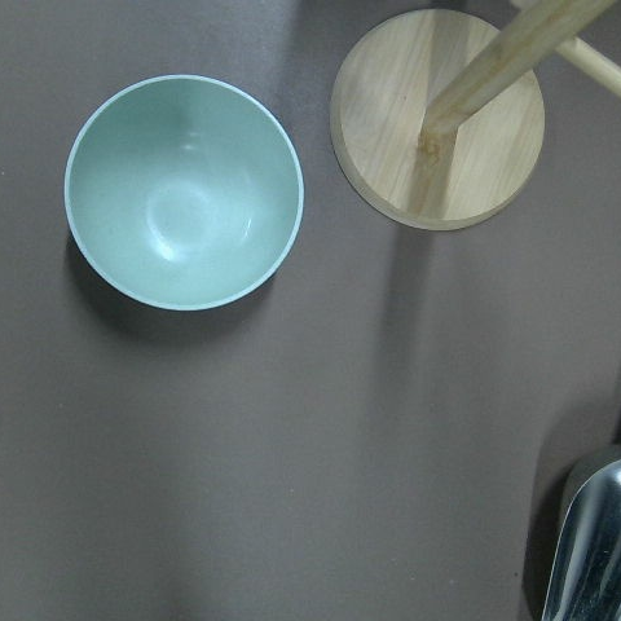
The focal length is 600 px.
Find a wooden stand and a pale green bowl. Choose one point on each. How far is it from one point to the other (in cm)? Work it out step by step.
Wooden stand: pixel (439, 109), depth ≈ 37.7 cm
Pale green bowl: pixel (183, 180), depth ≈ 38.3 cm
Offset in the image plane ≈ 16.8 cm
Depth offset = 38.3 − 37.7 = 0.6 cm
Distance = √(offset in the image plane² + depth offset²) = √(16.8² + 0.6²) = 16.8 cm
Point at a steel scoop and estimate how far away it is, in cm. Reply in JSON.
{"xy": [615, 563], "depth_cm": 38.7}
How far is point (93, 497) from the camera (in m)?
0.379
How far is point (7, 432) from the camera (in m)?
0.376
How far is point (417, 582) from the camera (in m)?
0.398
